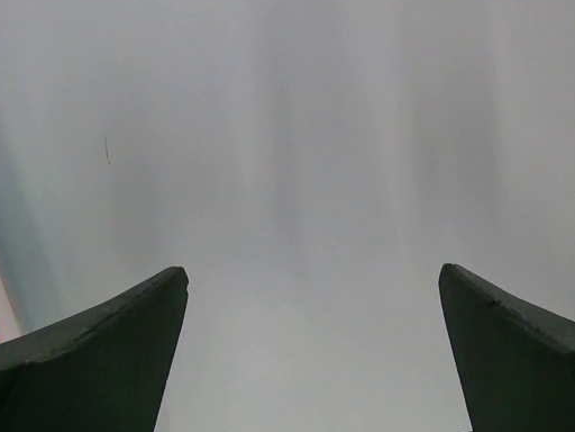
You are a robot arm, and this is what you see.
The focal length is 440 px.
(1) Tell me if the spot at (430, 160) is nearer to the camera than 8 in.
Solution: no
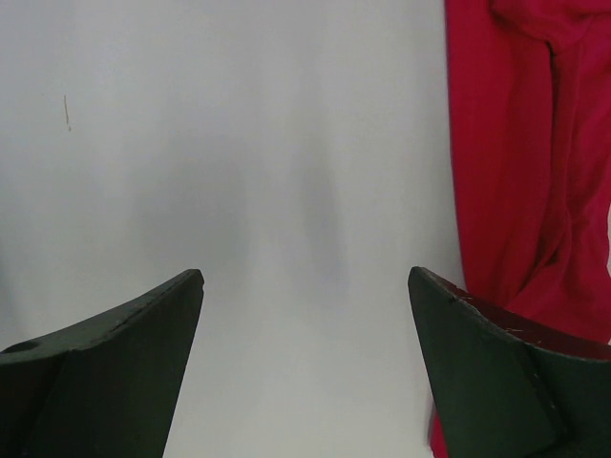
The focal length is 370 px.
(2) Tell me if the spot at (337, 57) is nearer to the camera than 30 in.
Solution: yes
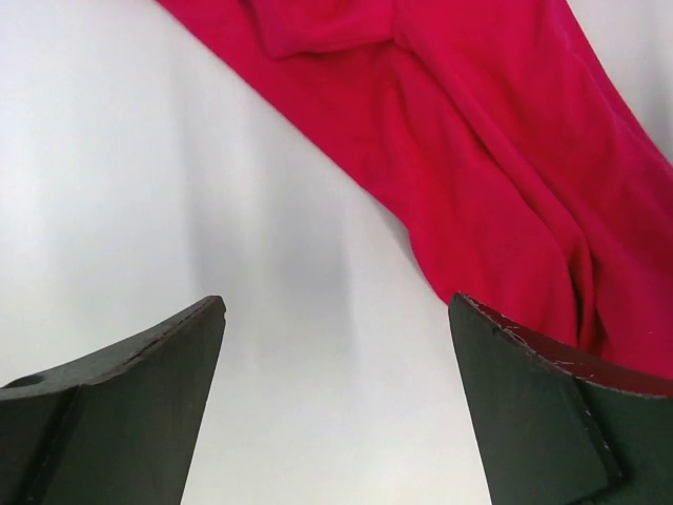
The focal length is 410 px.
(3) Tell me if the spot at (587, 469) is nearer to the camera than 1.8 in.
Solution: no
